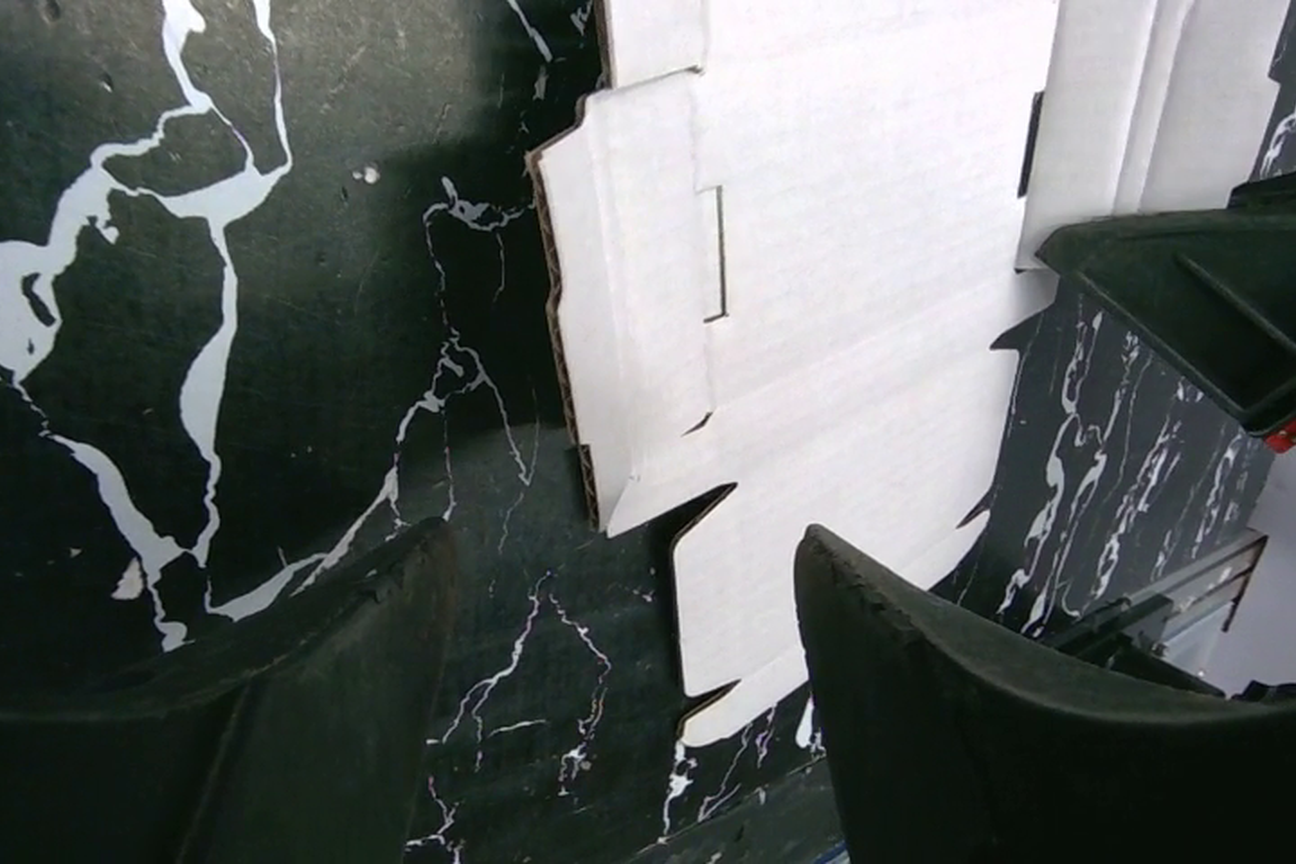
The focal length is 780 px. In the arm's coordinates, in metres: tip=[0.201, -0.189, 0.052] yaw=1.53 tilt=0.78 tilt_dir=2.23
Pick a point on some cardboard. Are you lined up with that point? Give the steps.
Cardboard: pixel (778, 188)
Spot straight below the gripper: (522, 464)
Gap right in the image ≈ 0.063 m
Gap up in the image ≈ 0.058 m
Image right, in the arm's axes = (cos(yaw), sin(yaw)) = (cos(1.53), sin(1.53)) = (0.041, 0.999)
Image up, in the arm's axes = (-sin(yaw), cos(yaw)) = (-0.999, 0.041)
Move = gap right × image right + gap up × image up = 0.063 × (0.041, 0.999) + 0.058 × (-0.999, 0.041) = (-0.055, 0.065) m
Target = tip + move = (0.201, -0.189) + (-0.055, 0.065) = (0.146, -0.124) m
Distance to move = √((-0.055)² + 0.065²) = 0.085 m
Lined up (within 0.02 m)? 0.085 ≥ 0.02, so no
